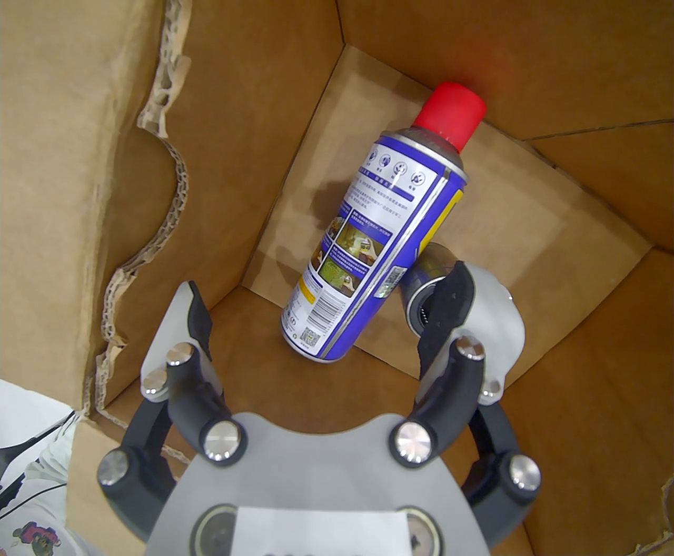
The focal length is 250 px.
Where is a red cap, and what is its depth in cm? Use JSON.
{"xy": [453, 112], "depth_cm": 13.3}
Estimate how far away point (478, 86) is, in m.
0.130
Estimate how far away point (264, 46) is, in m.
0.091
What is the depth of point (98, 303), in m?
0.086
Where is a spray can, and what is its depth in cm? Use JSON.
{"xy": [410, 180], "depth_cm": 13.1}
